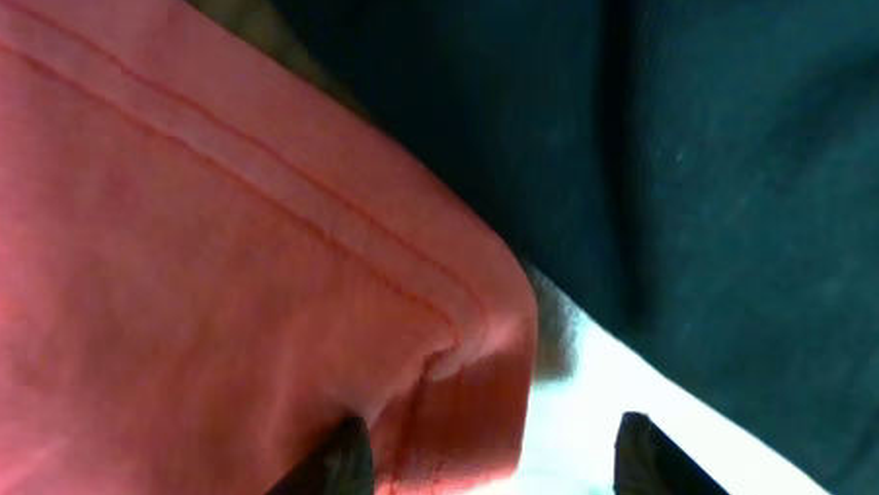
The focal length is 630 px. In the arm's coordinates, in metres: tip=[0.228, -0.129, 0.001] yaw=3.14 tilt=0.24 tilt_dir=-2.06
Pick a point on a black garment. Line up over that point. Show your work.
Black garment: pixel (757, 92)
Going straight down, the gripper lands at: (483, 441)
Error right in the image ≈ 0.039 m
Error up in the image ≈ 0.055 m
Image right, in the arm's axes = (cos(yaw), sin(yaw)) = (cos(3.14), sin(3.14)) = (-1.000, 0.002)
Image up, in the arm's axes = (-sin(yaw), cos(yaw)) = (-0.002, -1.000)
Move = error right · image right + error up · image up = 0.039 · (-1.000, 0.002) + 0.055 · (-0.002, -1.000) = (-0.039, -0.055) m
Target = tip + move = (0.228, -0.129) + (-0.039, -0.055) = (0.189, -0.184) m
Distance to move = √((-0.039)² + (-0.055)²) = 0.067 m
Lined up before moving (within 0.02 m)? 0.067 ≥ 0.02, so no
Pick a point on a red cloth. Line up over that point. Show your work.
Red cloth: pixel (186, 275)
Going straight down, the gripper lands at: (483, 441)
Error right in the image ≈ -0.045 m
Error up in the image ≈ 0.027 m
Image right, in the arm's axes = (cos(yaw), sin(yaw)) = (cos(3.14), sin(3.14)) = (-1.000, 0.002)
Image up, in the arm's axes = (-sin(yaw), cos(yaw)) = (-0.002, -1.000)
Move = error right · image right + error up · image up = -0.045 · (-1.000, 0.002) + 0.027 · (-0.002, -1.000) = (0.045, -0.027) m
Target = tip + move = (0.228, -0.129) + (0.045, -0.027) = (0.273, -0.156) m
Distance to move = √(0.045² + (-0.027)²) = 0.052 m
Lined up before moving (within 0.02 m)? 0.052 ≥ 0.02, so no
